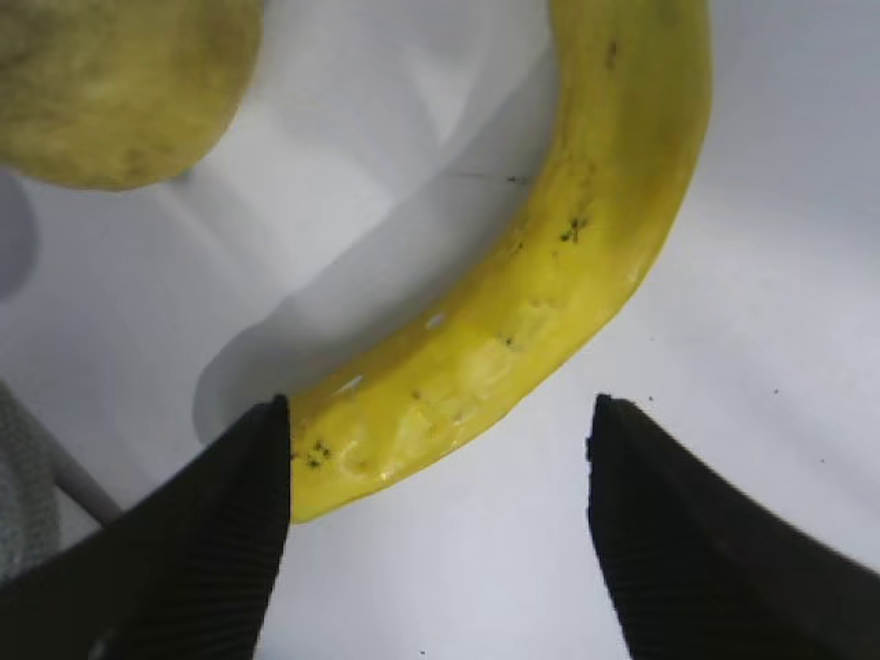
Is the closest approach of the TCP's axis to the pear near <125, 83> within 4 centimeters? True or false?
false
Robot, is the banana near <550, 275> under 2 centimeters from your finger tips? True or false?
false
What is the depth gap between the gripper fingertips and the pear near <125, 83>, along the approach direction only, in centimetres?
3.9
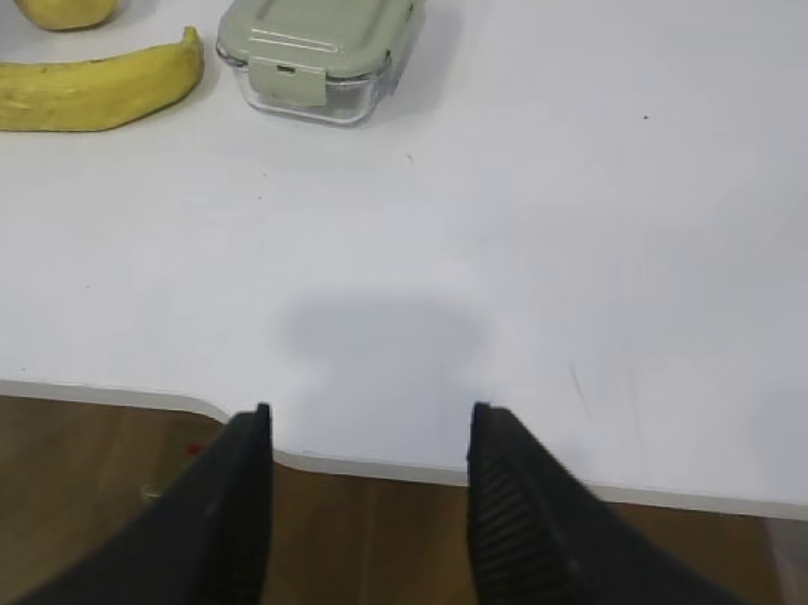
Robot, is the lunch box near <323, 42> under 60 centimeters from your finger tips? True or false?
true
